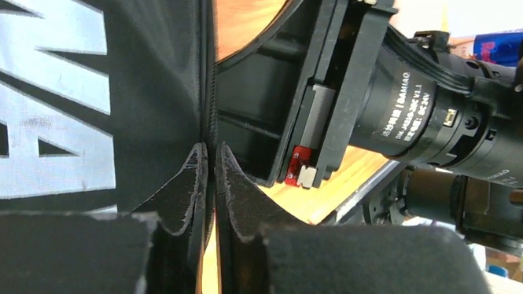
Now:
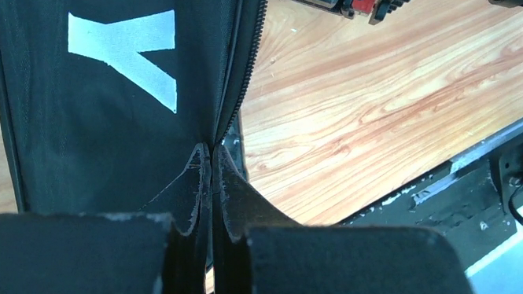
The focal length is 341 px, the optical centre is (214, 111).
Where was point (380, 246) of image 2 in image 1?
on the gripper
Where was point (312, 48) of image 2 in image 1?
hidden
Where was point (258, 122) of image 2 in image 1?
hidden
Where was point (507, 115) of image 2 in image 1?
[371, 166]
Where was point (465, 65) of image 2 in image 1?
hidden
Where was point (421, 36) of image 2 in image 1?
hidden
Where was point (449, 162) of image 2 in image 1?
[335, 211]
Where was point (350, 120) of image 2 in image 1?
hidden
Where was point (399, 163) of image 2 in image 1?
hidden
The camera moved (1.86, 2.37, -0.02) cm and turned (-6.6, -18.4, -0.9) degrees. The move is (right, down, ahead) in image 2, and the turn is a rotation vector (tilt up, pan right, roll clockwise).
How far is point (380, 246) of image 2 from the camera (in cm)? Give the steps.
Same point in image 1: it moves with the camera, so can't triangulate
Depth by eye ≈ 3.3 cm
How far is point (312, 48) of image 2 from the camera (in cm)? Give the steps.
Same point in image 1: hidden, so can't triangulate
Depth by eye ≈ 24.9 cm
